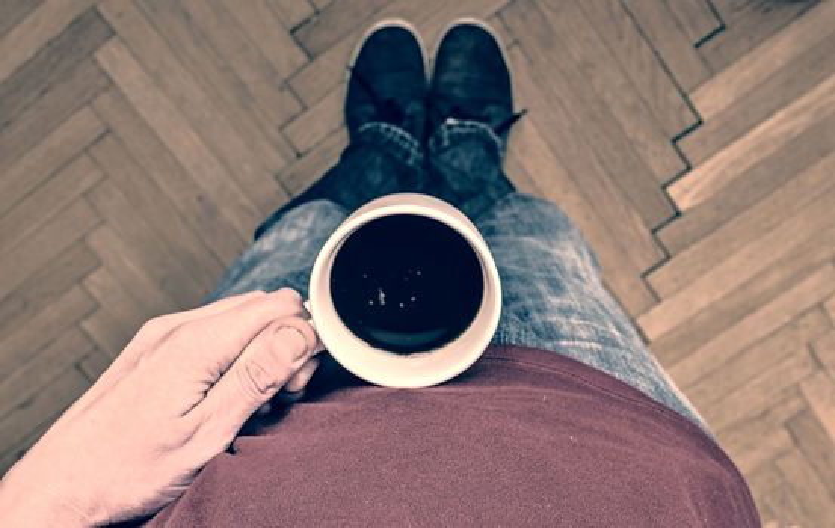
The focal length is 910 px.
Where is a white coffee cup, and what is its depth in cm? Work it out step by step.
Position in the image: (391, 361)
Edges: (397, 386), (411, 193)
Size in the image = √((411 − 397)² + (386 − 193)²) = 194 px
Actual size ≈ 9.3 cm
Distance from the camera = focal length × actual size / size in the image = 910 × 9.3 / 194 = 43.6 cm
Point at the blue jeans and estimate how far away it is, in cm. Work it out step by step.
Position in the image: (508, 230)
Edges: (286, 207), (707, 429)
Size in the image = √((707 − 286)² + (429 − 207)²) = 476 px
Actual size ≈ 31.7 cm
Distance from the camera = focal length × actual size / size in the image = 910 × 31.7 / 476 = 60.6 cm
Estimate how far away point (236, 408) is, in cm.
45.5
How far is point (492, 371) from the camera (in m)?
0.477
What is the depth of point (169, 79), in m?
0.718
